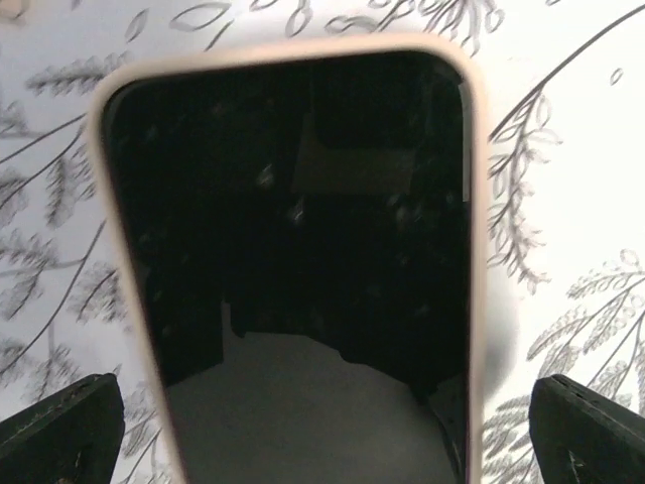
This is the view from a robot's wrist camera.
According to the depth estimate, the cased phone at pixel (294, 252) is 0.100 m from the camera.
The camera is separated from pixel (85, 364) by 0.115 m.
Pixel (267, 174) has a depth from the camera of 0.095 m.
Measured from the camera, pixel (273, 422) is 0.117 m away.
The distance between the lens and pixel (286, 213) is 0.097 m.
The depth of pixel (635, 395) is 0.107 m.
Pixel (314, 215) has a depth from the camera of 0.097 m.
